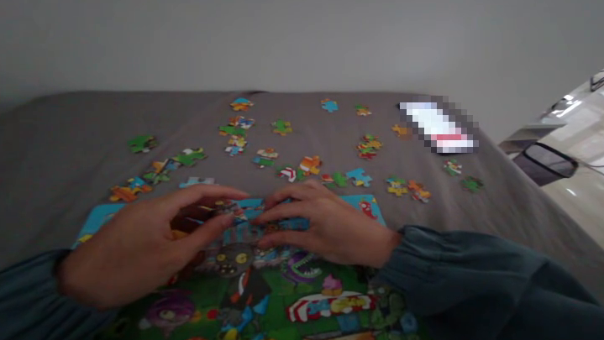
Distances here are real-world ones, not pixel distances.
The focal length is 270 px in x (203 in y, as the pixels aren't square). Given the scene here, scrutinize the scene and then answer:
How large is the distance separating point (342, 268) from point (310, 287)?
0.037 meters

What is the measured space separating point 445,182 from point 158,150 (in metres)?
0.384

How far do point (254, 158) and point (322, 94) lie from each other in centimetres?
22.3

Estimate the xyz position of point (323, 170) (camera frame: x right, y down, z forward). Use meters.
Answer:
(0.029, -0.001, 0.361)

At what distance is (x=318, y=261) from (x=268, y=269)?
0.048 meters

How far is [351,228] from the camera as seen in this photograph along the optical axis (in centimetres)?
24.0

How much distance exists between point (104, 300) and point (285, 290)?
0.434ft

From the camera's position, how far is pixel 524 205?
363 millimetres

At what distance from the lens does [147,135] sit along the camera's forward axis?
1.155ft

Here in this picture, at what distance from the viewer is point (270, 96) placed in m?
0.450

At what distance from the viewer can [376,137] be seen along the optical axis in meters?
0.417

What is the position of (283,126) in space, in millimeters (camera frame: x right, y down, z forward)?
(-27, -89, 403)

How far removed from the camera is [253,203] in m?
0.318

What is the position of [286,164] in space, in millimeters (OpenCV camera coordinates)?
(-19, -11, 359)

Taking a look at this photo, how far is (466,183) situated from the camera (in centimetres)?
37.8

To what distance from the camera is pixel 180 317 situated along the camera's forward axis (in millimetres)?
239

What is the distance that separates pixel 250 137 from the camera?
0.381 m
